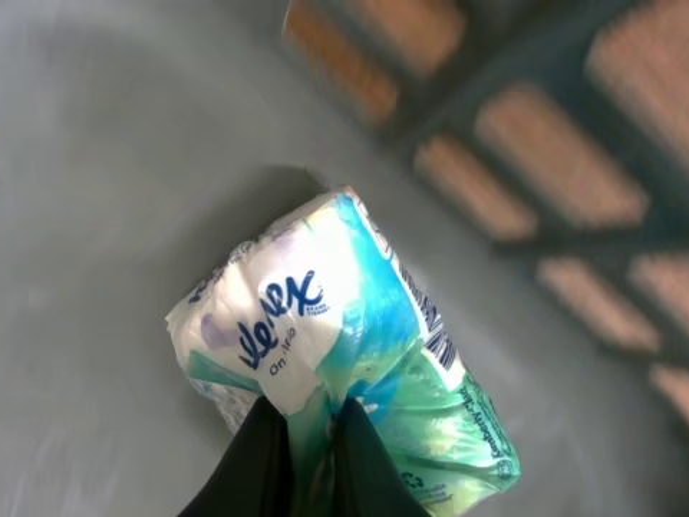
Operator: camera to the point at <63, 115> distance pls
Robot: 11.2 centimeters
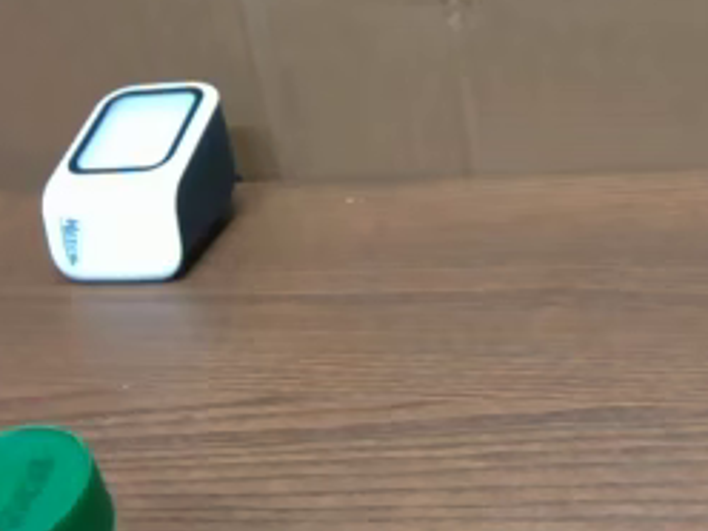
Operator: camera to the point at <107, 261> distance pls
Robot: 58.6 centimeters
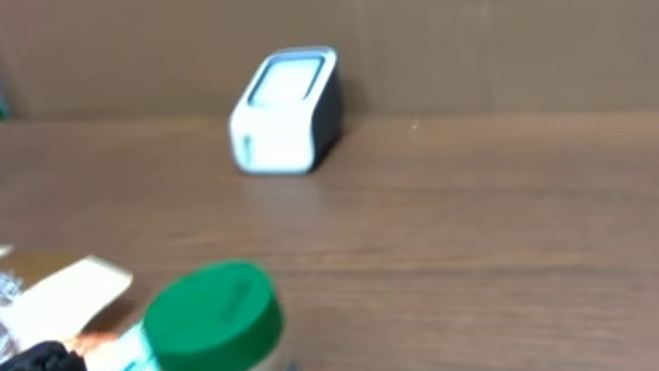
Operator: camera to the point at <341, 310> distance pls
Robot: 39.8 centimeters
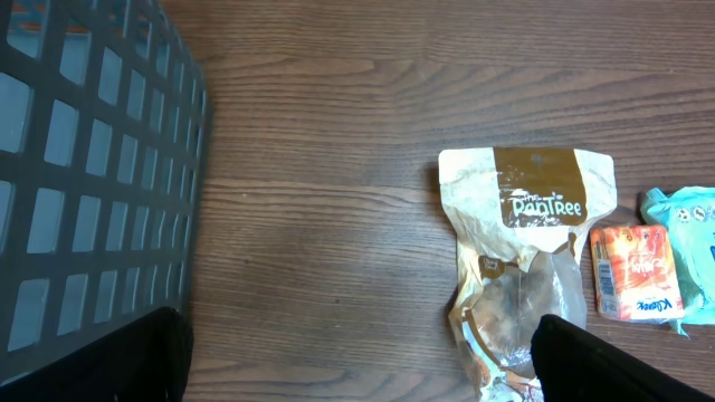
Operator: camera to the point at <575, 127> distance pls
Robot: 33.3 centimeters
